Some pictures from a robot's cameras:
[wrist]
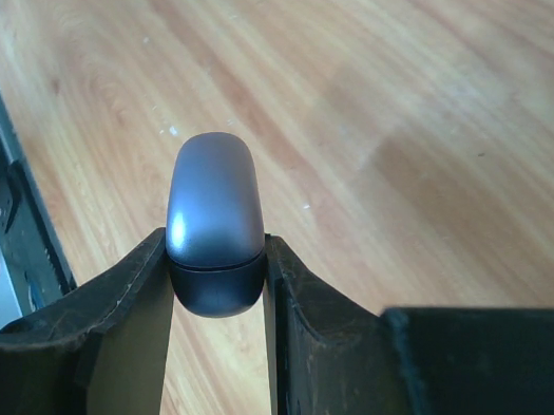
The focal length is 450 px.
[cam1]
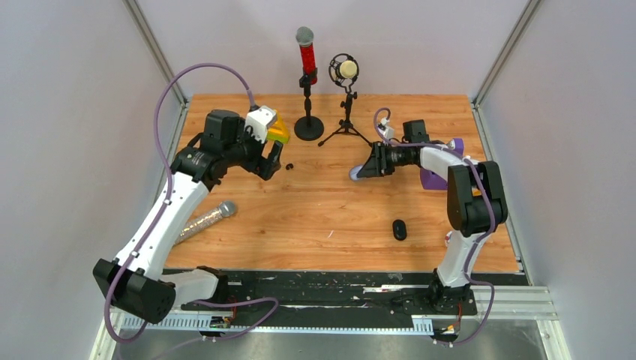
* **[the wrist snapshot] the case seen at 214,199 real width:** 2.6 cm
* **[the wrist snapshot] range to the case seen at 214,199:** 12.2 cm
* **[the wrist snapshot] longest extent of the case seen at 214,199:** 5.5 cm
